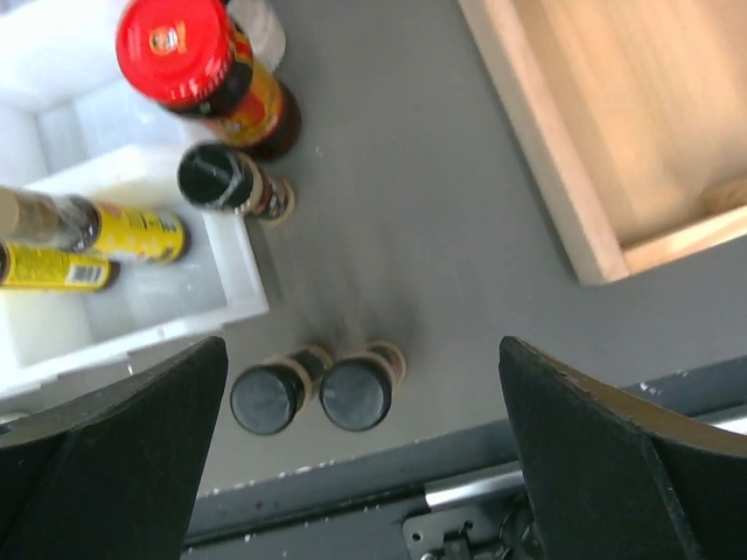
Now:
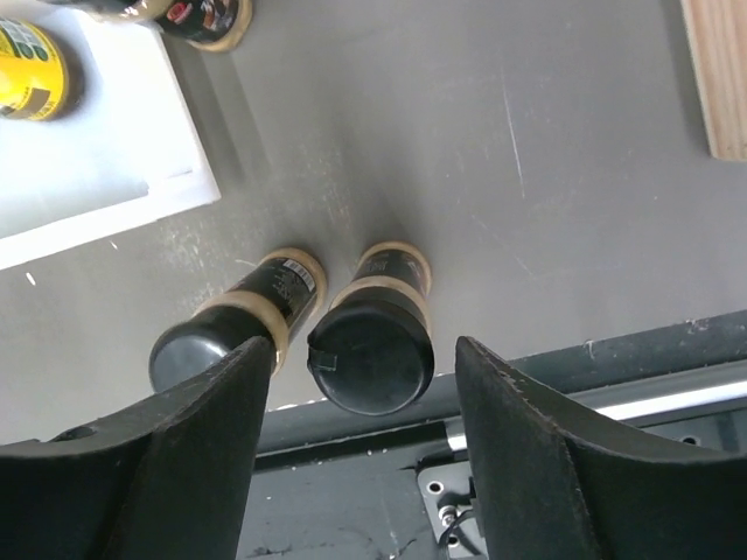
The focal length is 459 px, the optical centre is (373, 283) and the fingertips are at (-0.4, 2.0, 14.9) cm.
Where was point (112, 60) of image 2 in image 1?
[216, 232]
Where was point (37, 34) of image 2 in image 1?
[173, 218]
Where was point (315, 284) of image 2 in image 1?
[327, 365]
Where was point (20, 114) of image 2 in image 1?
[155, 261]
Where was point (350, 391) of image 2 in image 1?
[345, 413]
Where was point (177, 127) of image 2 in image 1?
[248, 268]
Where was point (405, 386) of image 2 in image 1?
[375, 404]
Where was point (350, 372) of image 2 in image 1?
[342, 398]
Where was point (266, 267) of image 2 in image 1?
[297, 353]
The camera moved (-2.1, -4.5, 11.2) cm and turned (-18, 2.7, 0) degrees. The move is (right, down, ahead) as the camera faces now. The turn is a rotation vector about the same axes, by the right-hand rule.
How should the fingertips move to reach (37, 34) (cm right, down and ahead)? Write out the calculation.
Match in image 1: (173, 218)
Lens distortion: small
With the camera's turn undone = (173, 218) rotated by (18, -2.7, 0) degrees = (124, 55)
Shift in x = 124 - 37 = 87 px
Pixels from centre = 124 - 373 = -249 px
Depth = (focal length * move right - pixels from centre * move ahead) / shift = (459 * (-2.1) - (-249) * 11.2) / 87 = (-963.9 - (-2788.8)) / 87 = 1824.9 / 87 = 21.0 cm
Right of the camera ~ -15.6 cm
Down from the camera ~ -11.6 cm
From the fingertips = (right, down, depth) - fingertips = (-15.6, -11.6, 21.0) - (-0.4, 2.0, 14.9) = (-15.2, -13.6, 6.1) cm
Would the fingertips close on that exact spot? no
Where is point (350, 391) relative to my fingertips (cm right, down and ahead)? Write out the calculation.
Match in image 1: (345, 413)
Lens distortion: small
With the camera's turn undone = (345, 413) rotated by (18, -2.7, 0) degrees = (324, 266)
Shift in y = 266 - 391 = -125 px
Pixels from centre = 266 - 283 = -17 px
Depth = (focal length * move down - pixels from centre * move ahead) / shift = (459 * (-4.5) - (-17) * 11.2) / (-125) = (-2065.5 - (-190.4)) / (-125) = -1875.1 / (-125) = 15.0 cm
Right of the camera = (x - centre x) * depth / focal length = (350 - 373) * 15.0 / 459 = -0.8 cm
Down from the camera = (y - centre y) * depth / focal length = (391 - 283) * 15.0 / 459 = 3.5 cm
From the fingertips = (right, down, depth) - fingertips = (-0.8, 3.5, 15.0) - (-0.4, 2.0, 14.9) = (-0.4, 1.5, 0.1) cm
Would the fingertips close on that exact spot? maybe
